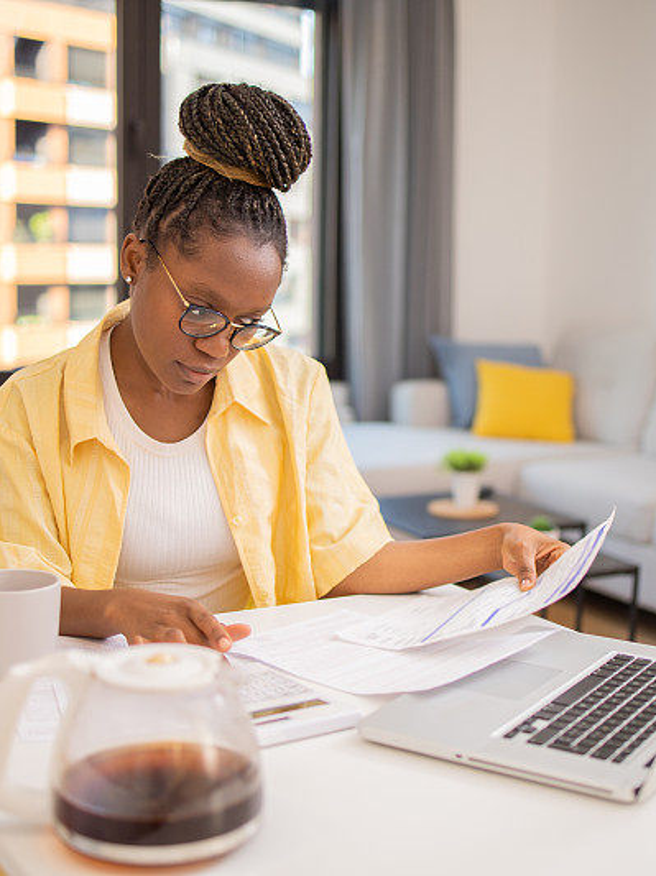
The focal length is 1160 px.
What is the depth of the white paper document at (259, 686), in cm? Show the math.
Endpoints: (24, 708), (363, 712)
Physical size ≈ 28.9 cm
Apparent size = √((363 - 24)² + (712 - 708)²) = 339 px
Distance = focal length × physical size / apparent size = 1160 × 28.9 / 339 = 98.9 cm
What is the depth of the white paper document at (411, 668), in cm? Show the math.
Endpoints: (234, 654), (550, 630)
Physical size ≈ 30.9 cm
Apparent size = √((550 - 234)² + (654 - 630)²) = 317 px
Distance = focal length × physical size / apparent size = 1160 × 30.9 / 317 = 113.1 cm
